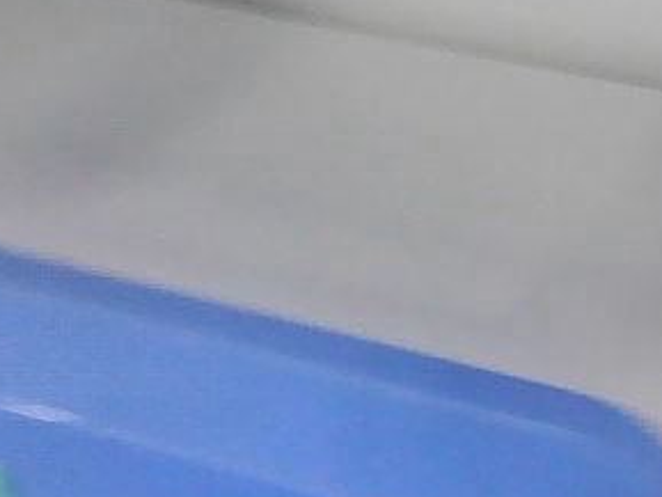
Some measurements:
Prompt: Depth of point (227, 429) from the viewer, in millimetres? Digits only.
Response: 253

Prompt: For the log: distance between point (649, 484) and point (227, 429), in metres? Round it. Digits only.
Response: 0.09

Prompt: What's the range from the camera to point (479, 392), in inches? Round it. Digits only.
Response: 9

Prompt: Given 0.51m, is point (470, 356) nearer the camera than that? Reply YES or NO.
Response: YES.

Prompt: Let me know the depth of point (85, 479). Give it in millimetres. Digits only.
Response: 258

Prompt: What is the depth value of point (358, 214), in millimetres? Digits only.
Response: 339

